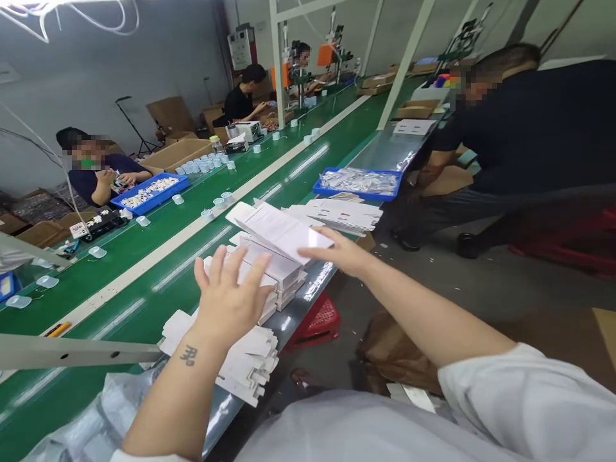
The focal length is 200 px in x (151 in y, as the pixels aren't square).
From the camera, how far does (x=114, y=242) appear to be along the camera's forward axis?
0.759 m

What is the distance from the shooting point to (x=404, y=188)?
1.884 meters

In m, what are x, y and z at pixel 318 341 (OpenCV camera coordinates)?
(0.049, 0.761, 1.151)

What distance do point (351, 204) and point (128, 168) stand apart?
146.2 centimetres

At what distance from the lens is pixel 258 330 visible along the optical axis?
541 mm

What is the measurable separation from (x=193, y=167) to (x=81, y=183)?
721mm

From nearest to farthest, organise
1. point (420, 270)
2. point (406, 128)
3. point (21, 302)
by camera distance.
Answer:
point (21, 302)
point (406, 128)
point (420, 270)

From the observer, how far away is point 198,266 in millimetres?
252

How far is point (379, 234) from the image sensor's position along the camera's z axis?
6.572 ft

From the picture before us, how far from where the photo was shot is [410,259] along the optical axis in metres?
1.876

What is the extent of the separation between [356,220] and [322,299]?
47.0 cm

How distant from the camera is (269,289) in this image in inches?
11.54

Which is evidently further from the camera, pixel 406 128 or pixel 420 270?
pixel 420 270

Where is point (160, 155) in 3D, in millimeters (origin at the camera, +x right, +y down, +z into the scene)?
(-1197, -867, 1413)

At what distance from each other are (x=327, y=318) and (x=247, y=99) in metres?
2.481

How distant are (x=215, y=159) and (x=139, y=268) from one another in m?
1.109

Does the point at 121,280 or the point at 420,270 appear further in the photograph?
the point at 420,270

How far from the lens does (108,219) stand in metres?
0.820

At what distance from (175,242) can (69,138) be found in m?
0.896

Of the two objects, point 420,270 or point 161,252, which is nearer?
point 161,252

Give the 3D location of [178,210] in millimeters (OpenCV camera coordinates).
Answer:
(-754, -174, 1049)

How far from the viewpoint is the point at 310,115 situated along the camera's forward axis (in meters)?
2.352

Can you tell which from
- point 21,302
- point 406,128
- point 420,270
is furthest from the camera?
point 420,270
